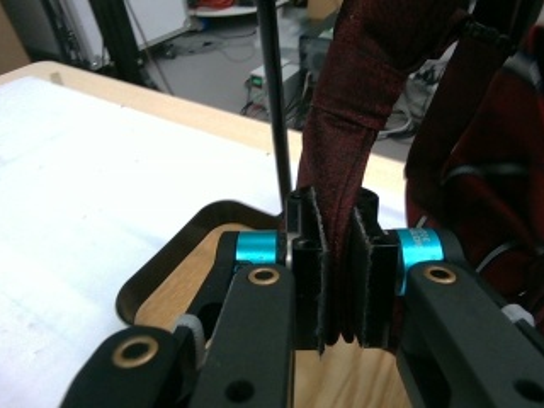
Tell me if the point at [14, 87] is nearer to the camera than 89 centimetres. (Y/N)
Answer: Y.
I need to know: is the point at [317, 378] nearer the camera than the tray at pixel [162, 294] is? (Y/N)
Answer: Y.
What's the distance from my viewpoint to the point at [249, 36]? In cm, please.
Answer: 246.4 centimetres or so.
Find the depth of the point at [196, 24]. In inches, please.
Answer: It's about 99.4 inches away.
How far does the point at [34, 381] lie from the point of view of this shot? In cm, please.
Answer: It's 19.9 centimetres away.
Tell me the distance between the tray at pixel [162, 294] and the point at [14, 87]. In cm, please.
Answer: Around 42.3 centimetres, point to point.
